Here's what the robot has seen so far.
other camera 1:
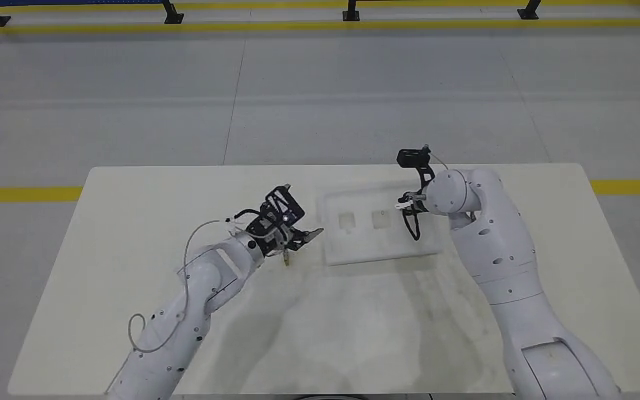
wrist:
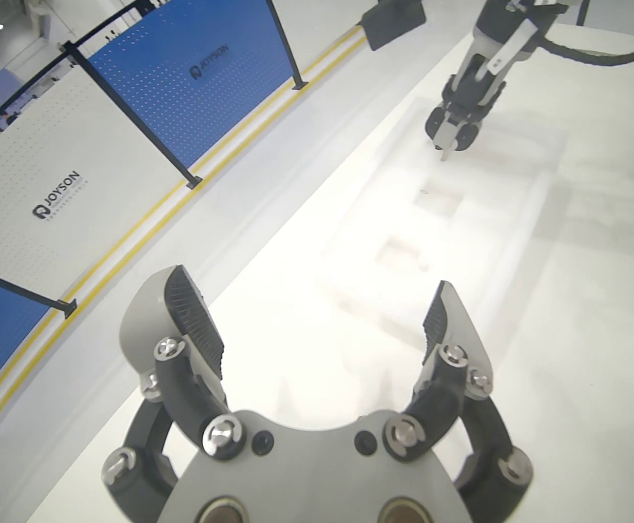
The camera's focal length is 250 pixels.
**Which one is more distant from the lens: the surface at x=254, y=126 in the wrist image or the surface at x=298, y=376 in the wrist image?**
surface at x=254, y=126 in the wrist image

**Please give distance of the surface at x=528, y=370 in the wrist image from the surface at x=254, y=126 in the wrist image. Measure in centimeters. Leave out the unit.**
263.8

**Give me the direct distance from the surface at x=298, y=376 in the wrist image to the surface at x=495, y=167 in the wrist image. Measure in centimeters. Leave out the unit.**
35.2

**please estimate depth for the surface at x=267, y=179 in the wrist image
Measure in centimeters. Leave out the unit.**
183.1

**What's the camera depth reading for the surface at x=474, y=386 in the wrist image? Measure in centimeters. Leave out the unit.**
7.6

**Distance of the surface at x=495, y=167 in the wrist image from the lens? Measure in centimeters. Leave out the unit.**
30.0

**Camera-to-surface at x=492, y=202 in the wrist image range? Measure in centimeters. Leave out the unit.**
27.9

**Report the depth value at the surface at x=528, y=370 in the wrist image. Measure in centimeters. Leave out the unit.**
22.1

